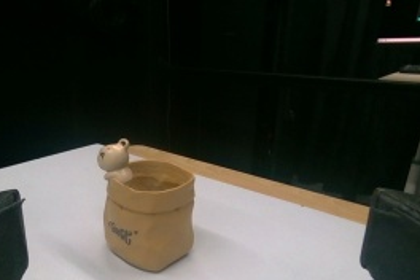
width of the pot at (148, 220) in scene (m):
0.077
